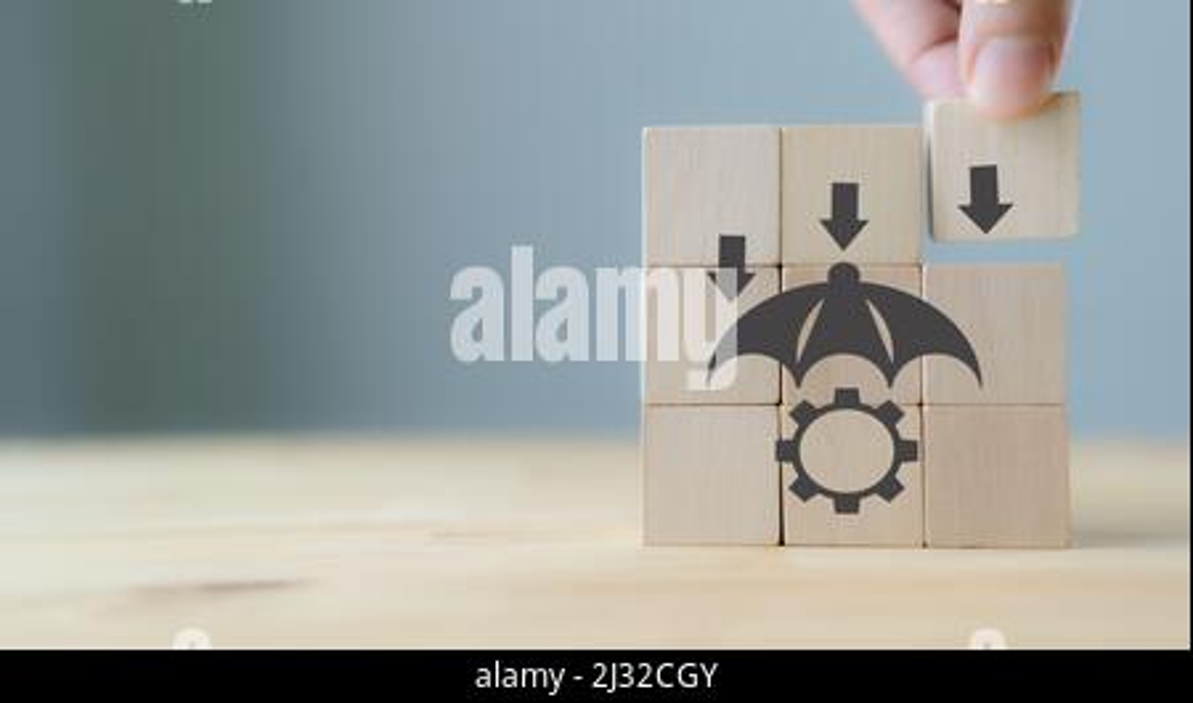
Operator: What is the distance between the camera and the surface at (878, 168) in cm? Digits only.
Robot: 51.0
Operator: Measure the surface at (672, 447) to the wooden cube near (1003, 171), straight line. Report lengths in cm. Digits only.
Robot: 8.8
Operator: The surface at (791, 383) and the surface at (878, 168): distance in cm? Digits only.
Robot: 4.7
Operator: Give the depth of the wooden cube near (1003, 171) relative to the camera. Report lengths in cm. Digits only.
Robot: 51.1
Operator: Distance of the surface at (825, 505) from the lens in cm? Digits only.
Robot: 50.7
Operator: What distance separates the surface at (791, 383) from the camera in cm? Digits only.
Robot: 50.8
